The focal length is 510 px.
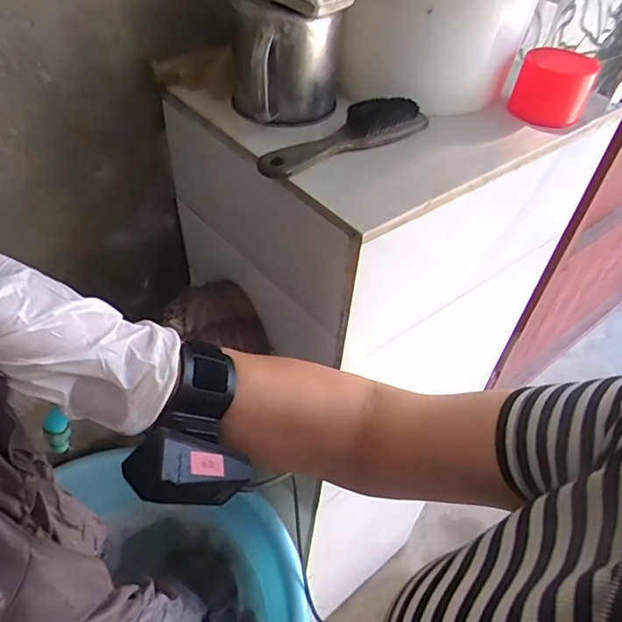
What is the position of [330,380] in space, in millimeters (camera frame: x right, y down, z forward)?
(14, 48, 355)

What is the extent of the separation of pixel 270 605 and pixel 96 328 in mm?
546

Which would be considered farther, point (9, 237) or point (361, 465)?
point (9, 237)

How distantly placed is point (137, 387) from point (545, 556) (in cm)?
21.4

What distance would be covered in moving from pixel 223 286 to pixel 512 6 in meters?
0.359

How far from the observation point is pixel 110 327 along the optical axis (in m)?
0.262

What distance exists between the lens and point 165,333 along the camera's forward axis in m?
0.288

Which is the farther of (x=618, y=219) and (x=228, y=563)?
(x=618, y=219)

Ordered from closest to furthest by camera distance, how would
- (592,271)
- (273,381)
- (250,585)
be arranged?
(273,381), (250,585), (592,271)

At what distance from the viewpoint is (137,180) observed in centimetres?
51.9

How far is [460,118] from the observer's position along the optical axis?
45.6 centimetres

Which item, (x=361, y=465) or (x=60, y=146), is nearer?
(x=361, y=465)

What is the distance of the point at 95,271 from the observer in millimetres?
546

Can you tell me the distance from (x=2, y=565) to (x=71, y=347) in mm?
145

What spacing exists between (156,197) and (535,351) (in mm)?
1406

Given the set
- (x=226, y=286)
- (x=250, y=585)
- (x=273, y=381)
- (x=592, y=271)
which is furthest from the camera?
(x=592, y=271)

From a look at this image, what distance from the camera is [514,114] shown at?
0.470 metres

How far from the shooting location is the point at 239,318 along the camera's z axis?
1.703 ft

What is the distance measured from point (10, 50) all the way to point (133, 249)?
0.723 ft

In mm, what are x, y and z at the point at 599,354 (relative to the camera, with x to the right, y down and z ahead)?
(1042, 157, 1845)

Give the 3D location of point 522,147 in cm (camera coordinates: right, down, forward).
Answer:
(18.0, -13.9, 43.4)

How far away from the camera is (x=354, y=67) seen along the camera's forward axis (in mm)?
481

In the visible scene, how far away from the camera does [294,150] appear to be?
15.25 inches
